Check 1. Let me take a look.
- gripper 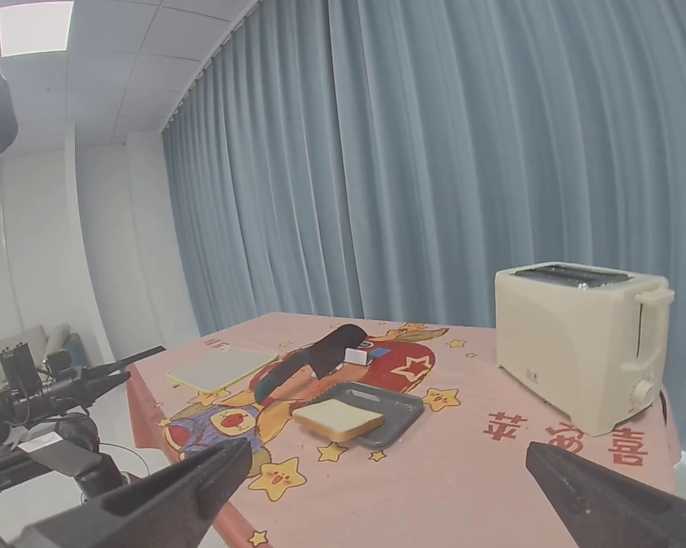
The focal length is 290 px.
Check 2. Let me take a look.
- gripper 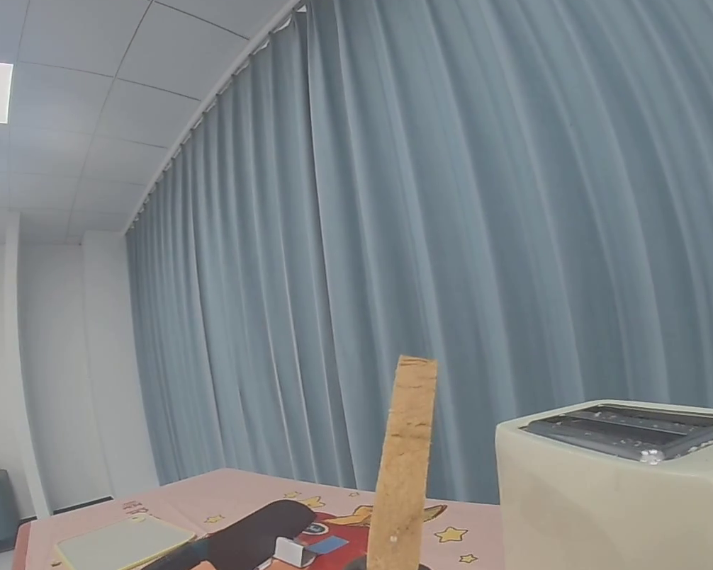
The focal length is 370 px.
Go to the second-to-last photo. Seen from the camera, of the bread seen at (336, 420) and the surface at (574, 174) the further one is the surface at (574, 174).
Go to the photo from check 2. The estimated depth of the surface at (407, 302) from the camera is 1.21 m.
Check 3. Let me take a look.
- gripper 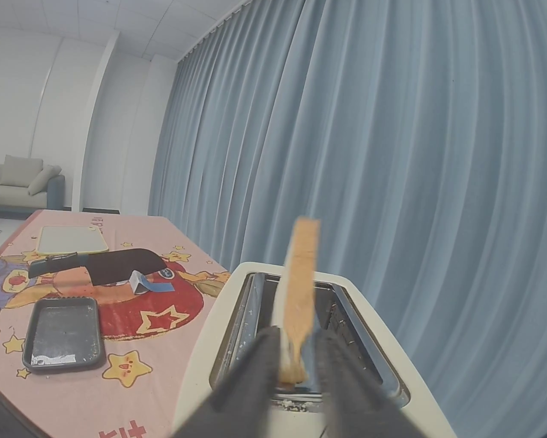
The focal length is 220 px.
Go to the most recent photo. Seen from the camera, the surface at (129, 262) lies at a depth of 0.42 m.
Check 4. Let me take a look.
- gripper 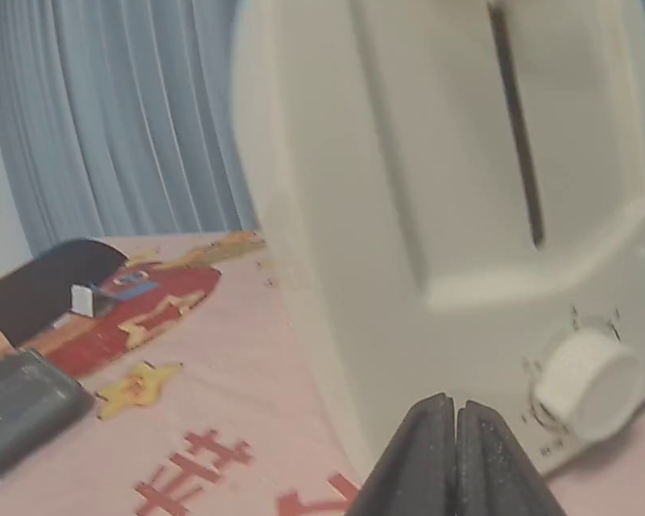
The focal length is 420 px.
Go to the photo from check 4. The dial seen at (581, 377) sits 0.09 m from the camera.
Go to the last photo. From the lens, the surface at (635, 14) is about 0.08 m away.
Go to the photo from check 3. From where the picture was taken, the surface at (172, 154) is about 2.80 m away.
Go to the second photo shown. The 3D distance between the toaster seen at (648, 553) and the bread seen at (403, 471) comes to 0.14 m.
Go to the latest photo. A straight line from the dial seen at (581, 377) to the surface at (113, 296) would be 0.47 m long.
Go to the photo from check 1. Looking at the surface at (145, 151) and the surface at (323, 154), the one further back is the surface at (145, 151).
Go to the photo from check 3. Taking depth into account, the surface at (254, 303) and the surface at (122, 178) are 4.32 m apart.
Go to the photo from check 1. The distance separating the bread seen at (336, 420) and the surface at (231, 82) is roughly 2.65 m.
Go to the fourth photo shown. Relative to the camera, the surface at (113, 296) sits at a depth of 0.47 m.
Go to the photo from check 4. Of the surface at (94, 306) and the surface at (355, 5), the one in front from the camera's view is the surface at (355, 5).
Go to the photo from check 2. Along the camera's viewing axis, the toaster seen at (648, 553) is 0.11 m out.
